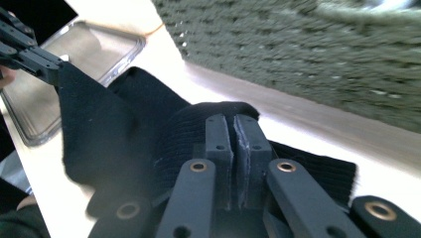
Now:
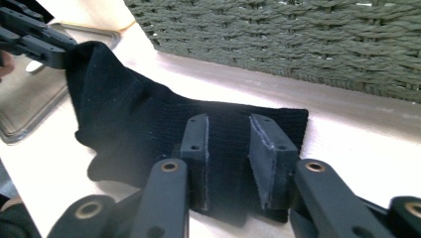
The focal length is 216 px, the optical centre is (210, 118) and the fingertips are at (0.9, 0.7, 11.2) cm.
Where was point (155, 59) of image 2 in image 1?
[183, 70]
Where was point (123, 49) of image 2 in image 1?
[147, 56]
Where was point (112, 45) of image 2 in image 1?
[137, 50]
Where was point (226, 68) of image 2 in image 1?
[259, 89]
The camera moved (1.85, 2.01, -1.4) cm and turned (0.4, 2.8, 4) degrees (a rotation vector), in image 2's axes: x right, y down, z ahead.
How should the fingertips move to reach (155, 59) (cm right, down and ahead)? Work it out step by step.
Same point in image 1: (183, 70)
Lens distortion: small
With the camera's turn undone = (183, 70) rotated by (-0.4, -2.8, -4) degrees = (169, 74)
Parallax in y = 74 - 59 = 15 px
Pixels from centre = 74 - 118 = -44 px
Depth = (focal length * move down - pixels from centre * move ahead) / parallax = (216 * 2.01 - (-44) * (-1.4)) / 15 = (434.16 - 61.6) / 15 = 372.56 / 15 = 24.8 cm
Right of the camera = (x - centre x) * depth / focal length = (155 - 210) * 24.8 / 216 = -6.3 cm
Down from the camera = (y - centre y) * depth / focal length = (59 - 118) * 24.8 / 216 = -6.8 cm
Offset = (right, down, depth) - fingertips = (-6.3, -6.8, 24.8) - (0.9, 0.7, 11.2) = (-7.2, -7.5, 13.6) cm
Between the fingers? no
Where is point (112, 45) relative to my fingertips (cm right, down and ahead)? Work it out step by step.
Same point in image 1: (137, 50)
Lens distortion: small
With the camera's turn undone = (137, 50) rotated by (-0.4, -2.8, -4) degrees = (121, 56)
Parallax in y = 56 - 45 = 11 px
Pixels from centre = 56 - 118 = -62 px
Depth = (focal length * move down - pixels from centre * move ahead) / parallax = (216 * 2.01 - (-62) * (-1.4)) / 11 = (434.16 - 86.8) / 11 = 347.36 / 11 = 31.6 cm
Right of the camera = (x - centre x) * depth / focal length = (112 - 210) * 31.6 / 216 = -14.3 cm
Down from the camera = (y - centre y) * depth / focal length = (45 - 118) * 31.6 / 216 = -10.7 cm
Offset = (right, down, depth) - fingertips = (-14.3, -10.7, 31.6) - (0.9, 0.7, 11.2) = (-15.2, -11.4, 20.4) cm
Between the fingers? no
